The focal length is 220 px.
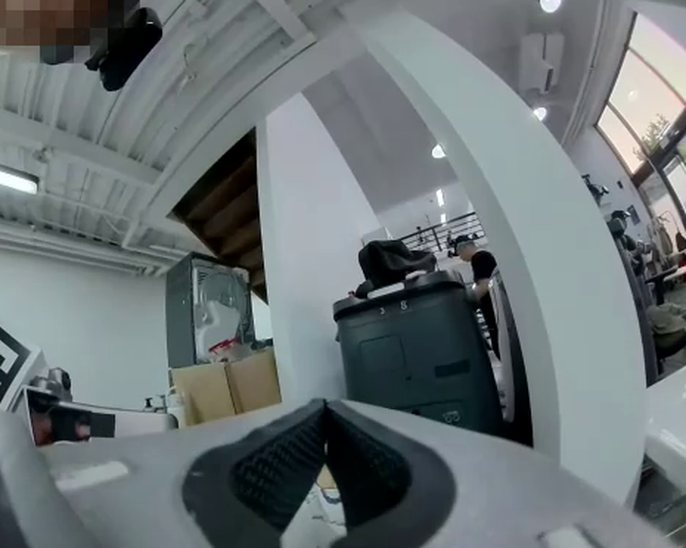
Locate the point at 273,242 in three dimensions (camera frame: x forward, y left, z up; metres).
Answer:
(1.012, 0.324, 0.152)

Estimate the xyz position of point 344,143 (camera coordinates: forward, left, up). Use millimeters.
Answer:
(5317, -79, 3337)

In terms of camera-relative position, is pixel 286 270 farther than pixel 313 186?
No

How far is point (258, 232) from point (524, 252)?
219.9 centimetres

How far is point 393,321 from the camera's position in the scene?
78.0 cm

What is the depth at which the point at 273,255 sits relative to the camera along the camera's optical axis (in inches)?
39.15

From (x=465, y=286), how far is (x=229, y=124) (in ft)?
5.646

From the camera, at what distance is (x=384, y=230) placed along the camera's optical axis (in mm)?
2261

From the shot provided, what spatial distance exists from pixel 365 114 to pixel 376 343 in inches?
224.06

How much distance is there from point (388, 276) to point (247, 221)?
1.898 m

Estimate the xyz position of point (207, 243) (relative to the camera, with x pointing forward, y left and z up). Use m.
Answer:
(2.232, 1.510, 0.359)

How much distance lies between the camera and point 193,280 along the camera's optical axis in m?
1.428

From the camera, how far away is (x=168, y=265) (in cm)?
256.0

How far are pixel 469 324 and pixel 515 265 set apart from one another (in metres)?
0.341

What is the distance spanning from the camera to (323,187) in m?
1.856

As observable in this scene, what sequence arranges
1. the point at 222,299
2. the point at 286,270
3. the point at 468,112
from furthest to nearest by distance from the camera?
the point at 222,299, the point at 286,270, the point at 468,112

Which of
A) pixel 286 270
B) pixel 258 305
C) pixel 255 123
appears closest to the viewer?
pixel 286 270

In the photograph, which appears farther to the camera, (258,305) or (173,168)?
(258,305)

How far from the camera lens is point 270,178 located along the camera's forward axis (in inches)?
44.68

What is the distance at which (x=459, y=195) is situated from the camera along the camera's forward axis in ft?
21.044

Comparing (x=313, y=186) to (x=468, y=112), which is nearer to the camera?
(x=468, y=112)

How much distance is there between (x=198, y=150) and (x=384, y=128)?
514.1 centimetres

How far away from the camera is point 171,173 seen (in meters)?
1.464
